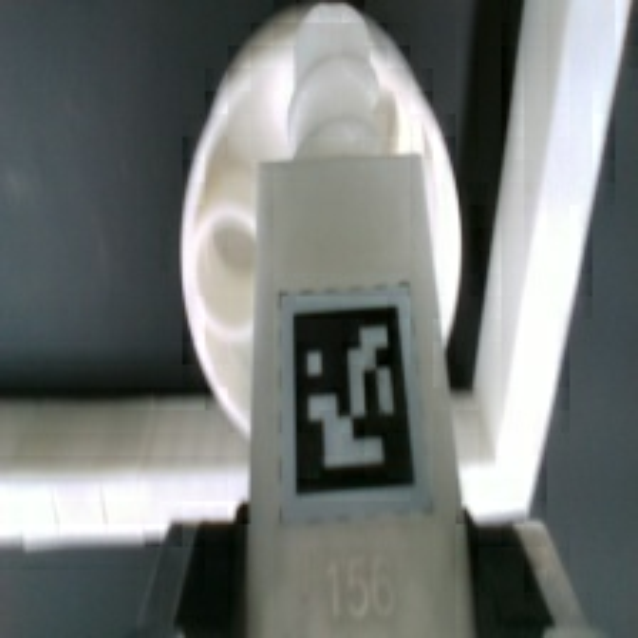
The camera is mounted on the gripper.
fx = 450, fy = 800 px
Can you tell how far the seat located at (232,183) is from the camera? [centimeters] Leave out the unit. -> 16.2
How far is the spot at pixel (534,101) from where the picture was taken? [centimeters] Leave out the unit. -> 16.1
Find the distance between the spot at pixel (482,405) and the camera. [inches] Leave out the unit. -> 8.1
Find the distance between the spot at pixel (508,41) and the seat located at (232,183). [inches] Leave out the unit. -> 4.3
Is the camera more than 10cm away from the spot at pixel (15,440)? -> yep
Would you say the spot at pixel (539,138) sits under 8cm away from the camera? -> nope
